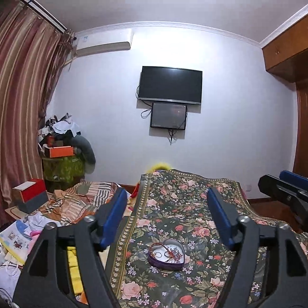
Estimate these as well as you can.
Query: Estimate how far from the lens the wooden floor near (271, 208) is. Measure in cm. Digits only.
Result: 154
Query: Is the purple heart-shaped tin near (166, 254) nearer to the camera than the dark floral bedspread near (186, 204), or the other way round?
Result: purple heart-shaped tin
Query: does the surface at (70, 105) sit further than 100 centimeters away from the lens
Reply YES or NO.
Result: YES
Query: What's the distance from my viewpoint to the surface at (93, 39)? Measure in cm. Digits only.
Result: 143
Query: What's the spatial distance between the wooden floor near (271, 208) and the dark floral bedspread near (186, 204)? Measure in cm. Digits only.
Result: 183
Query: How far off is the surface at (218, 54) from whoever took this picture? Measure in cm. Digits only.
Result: 147
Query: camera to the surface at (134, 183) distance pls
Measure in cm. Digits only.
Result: 180
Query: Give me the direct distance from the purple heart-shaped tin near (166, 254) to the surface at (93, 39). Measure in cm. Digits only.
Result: 234
